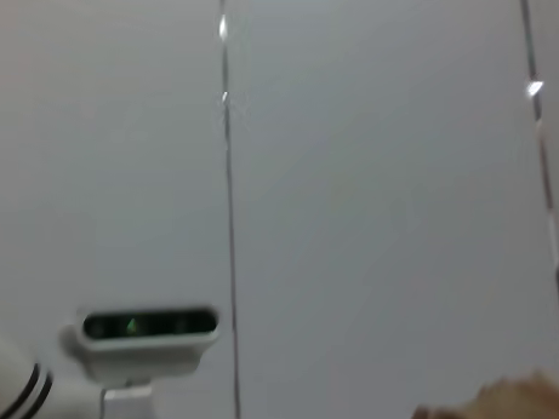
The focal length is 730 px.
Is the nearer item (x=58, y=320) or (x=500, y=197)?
(x=58, y=320)

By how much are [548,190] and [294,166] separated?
1.049 ft

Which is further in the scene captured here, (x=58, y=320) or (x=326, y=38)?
(x=326, y=38)

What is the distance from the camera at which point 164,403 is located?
0.792 meters

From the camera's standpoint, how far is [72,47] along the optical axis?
2.738 ft

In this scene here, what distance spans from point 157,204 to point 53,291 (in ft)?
0.475

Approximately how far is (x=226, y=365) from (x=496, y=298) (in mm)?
331

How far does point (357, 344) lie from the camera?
84.4cm

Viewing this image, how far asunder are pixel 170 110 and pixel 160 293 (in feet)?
0.692

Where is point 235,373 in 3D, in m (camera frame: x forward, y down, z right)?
(0.813, 0.181, -0.048)

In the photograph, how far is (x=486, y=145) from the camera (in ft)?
3.004

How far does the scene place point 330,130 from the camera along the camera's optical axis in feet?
2.889

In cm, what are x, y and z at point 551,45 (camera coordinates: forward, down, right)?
(93.1, -20.6, 33.9)

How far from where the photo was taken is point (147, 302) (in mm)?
805

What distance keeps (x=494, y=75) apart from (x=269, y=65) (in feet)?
0.941

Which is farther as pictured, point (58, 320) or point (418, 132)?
point (418, 132)

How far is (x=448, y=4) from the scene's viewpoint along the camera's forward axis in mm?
939

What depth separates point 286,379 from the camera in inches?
32.37

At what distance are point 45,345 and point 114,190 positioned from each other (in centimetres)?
18.1

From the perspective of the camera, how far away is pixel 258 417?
81.1 cm

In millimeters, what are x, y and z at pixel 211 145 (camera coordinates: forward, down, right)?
(848, -74, -79)
